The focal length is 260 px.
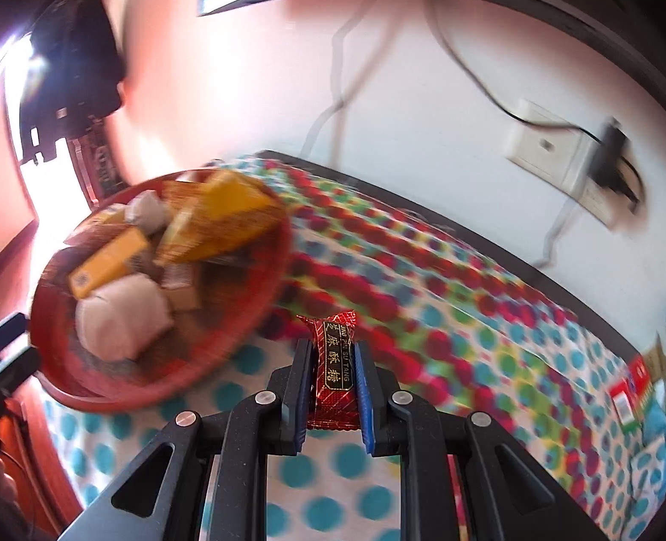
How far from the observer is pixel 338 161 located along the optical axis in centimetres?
39.3

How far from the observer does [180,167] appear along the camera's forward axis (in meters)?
0.650

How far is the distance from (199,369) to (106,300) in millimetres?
104

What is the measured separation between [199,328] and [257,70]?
1.401 feet

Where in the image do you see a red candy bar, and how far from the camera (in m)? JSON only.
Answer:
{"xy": [335, 367], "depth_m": 0.102}

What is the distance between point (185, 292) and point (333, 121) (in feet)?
1.026

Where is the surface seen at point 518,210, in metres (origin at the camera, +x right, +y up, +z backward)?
(0.247, 0.083, -0.281)

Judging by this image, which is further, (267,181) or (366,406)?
(267,181)

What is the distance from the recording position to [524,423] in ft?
0.491

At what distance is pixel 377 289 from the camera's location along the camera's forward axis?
0.248 meters

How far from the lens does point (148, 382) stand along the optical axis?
0.521ft

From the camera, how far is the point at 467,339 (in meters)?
0.211

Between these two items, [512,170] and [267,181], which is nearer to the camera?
[512,170]

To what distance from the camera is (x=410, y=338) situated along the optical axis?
0.689ft

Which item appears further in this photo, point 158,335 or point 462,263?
point 462,263

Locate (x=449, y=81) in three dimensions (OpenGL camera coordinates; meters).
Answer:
(0.139, 0.230, -0.235)

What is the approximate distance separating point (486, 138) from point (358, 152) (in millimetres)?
187

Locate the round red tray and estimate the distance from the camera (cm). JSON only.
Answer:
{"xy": [247, 307], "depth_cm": 21.8}

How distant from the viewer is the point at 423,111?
27.9 cm
